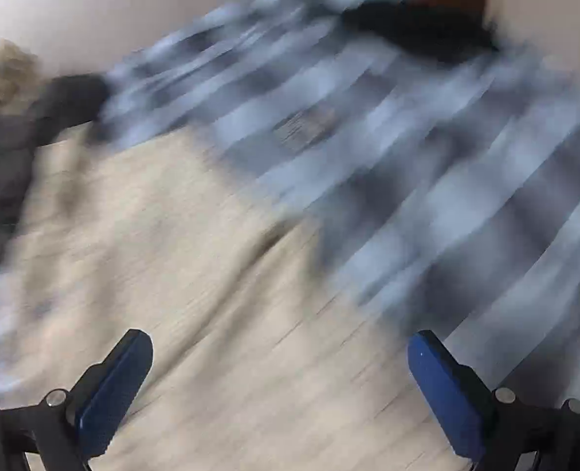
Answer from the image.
Between the spot at 488,209 and the spot at 333,130, the lens is nearest to the spot at 488,209.
The camera is separated from the spot at 523,304 by 0.213 m.
The picture puts the spot at 387,38 at a depth of 0.423 m.
When the spot at 522,227 and the spot at 21,285 are compared by camera distance, the farther is the spot at 21,285.
The depth of the spot at 381,190 is 0.304 m.
As the crow flies, the spot at 21,285 to the spot at 333,130 is 0.537 m.
